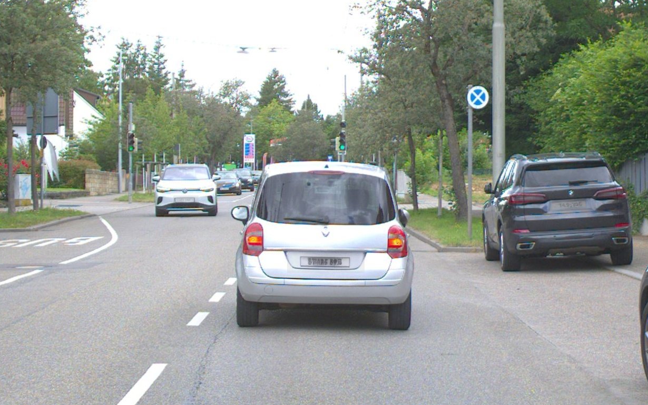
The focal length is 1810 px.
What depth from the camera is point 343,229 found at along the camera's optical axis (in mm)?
16028

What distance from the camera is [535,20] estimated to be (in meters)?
42.2

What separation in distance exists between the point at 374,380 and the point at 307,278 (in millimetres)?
3221

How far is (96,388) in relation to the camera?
12.3 meters

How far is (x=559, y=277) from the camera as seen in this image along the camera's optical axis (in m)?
24.8

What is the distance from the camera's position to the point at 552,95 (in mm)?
47909

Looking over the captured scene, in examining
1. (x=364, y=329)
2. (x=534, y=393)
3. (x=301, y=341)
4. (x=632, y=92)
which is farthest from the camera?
(x=632, y=92)

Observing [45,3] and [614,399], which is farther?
[45,3]

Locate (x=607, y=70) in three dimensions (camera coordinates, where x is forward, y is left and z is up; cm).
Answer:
(3821, -602, 278)

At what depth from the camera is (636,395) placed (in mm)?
12340

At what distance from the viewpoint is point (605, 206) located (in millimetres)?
26174

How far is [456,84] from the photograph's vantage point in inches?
1657

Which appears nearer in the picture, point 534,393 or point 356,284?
point 534,393

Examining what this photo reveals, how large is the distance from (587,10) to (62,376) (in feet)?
131

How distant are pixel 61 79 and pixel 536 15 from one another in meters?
16.1

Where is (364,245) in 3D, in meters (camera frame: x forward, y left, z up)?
(16.04, -0.36, -0.38)

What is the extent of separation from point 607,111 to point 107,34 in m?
20.6

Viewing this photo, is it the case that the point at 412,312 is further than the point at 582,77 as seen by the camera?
No

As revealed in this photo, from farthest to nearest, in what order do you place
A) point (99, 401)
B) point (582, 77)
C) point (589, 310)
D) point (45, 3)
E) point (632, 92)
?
point (45, 3) → point (582, 77) → point (632, 92) → point (589, 310) → point (99, 401)

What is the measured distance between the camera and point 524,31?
42007 millimetres

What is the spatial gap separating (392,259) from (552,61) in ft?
109

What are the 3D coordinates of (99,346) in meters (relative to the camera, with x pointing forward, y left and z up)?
(14.96, 1.86, -1.18)

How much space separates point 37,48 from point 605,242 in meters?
24.5
